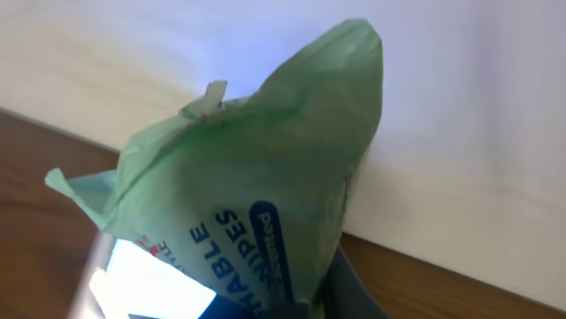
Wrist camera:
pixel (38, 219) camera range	232mm
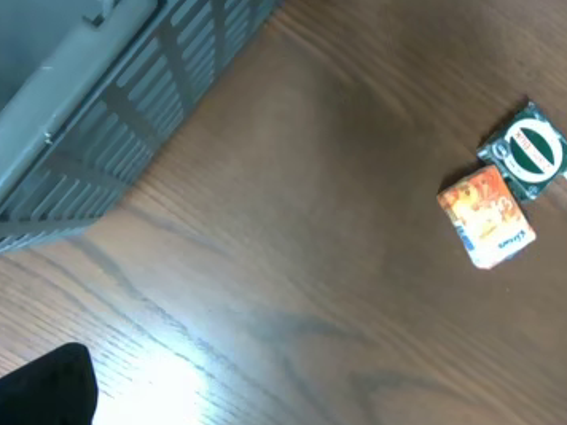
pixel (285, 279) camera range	434mm
